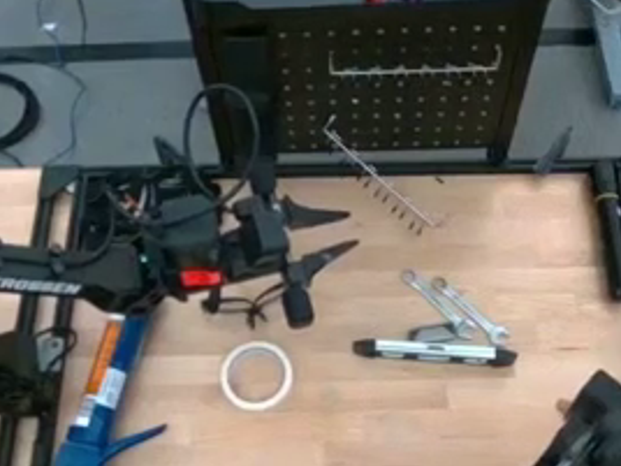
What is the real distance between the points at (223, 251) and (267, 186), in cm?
8.8
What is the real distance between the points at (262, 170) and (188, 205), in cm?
11.5
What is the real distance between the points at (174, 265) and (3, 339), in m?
0.28
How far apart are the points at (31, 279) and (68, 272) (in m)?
0.04
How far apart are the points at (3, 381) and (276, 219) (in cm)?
40.8
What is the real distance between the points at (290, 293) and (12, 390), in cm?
38.6
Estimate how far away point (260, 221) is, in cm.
76.2
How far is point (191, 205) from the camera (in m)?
0.75
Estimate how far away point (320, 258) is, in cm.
83.3
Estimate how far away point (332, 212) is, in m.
0.85
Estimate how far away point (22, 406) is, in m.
0.95
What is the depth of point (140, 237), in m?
0.81
